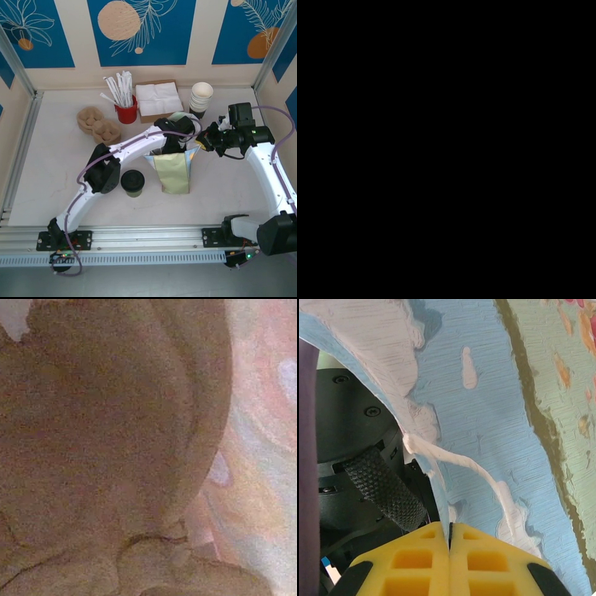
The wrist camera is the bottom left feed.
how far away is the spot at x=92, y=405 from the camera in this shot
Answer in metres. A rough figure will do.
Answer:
Somewhere near 0.13m.
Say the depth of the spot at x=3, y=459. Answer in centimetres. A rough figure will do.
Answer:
Roughly 12cm.
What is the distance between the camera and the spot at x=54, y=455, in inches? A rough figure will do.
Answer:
It's about 5in away.
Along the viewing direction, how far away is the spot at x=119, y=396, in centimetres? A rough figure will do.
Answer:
About 12cm from the camera.
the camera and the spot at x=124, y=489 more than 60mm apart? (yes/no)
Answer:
Yes
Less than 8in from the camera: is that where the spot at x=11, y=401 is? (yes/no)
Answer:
Yes
